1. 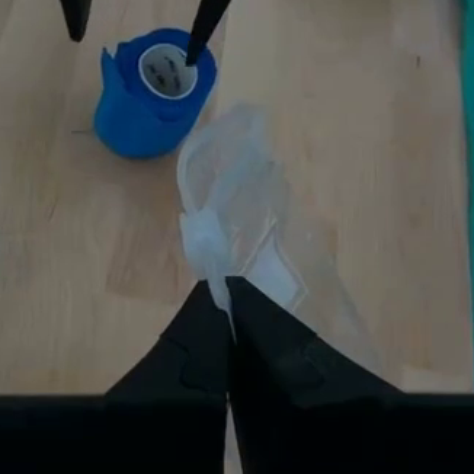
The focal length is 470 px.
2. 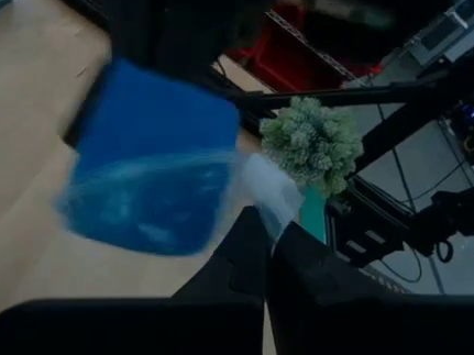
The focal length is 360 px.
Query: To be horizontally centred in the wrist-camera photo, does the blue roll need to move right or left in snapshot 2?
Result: right
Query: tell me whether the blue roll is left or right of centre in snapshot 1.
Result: left
